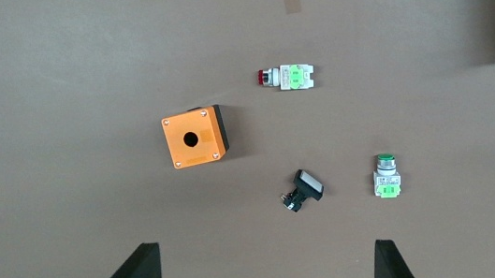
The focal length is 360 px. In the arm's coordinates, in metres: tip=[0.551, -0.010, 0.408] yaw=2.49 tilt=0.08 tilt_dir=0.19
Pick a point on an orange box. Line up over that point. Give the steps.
Orange box: at (195, 132)
Going straight down, the gripper lands at: (301, 111)
Offset right in the picture ≈ -0.150 m
Offset up in the picture ≈ -0.020 m
Picture right, in the arm's axes = (cos(yaw), sin(yaw)) = (cos(2.49), sin(2.49)) = (-0.795, 0.606)
Picture up, in the arm's axes = (-sin(yaw), cos(yaw)) = (-0.606, -0.795)
Move = offset right · picture right + offset up · picture up = -0.150 · (-0.795, 0.606) + (-0.020) · (-0.606, -0.795) = (0.131, -0.075) m
Goal = tip + move = (0.551, -0.010) + (0.131, -0.075) = (0.682, -0.085) m
Length of the move = √(0.131² + (-0.075)²) = 0.151 m
Already lined up (within 0.02 m)? 0.151 ≥ 0.02, so no
